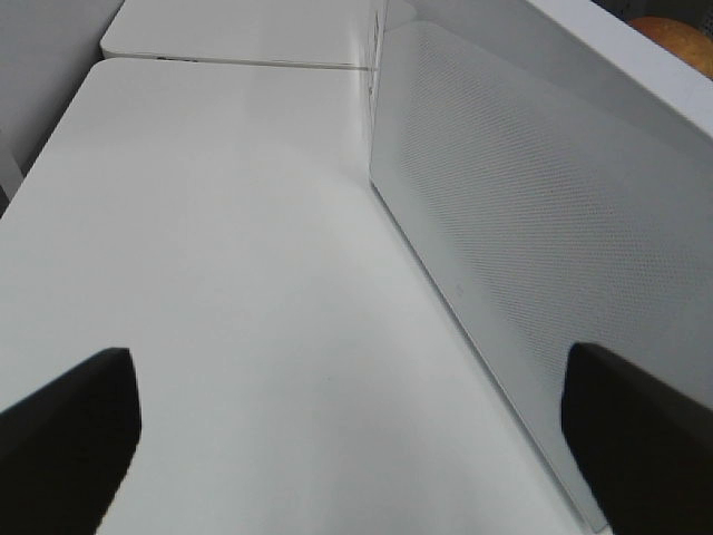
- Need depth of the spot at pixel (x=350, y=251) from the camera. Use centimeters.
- 46.9 cm.
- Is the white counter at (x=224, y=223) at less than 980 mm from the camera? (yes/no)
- yes
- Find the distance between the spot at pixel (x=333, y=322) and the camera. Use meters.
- Depth: 0.419 m.
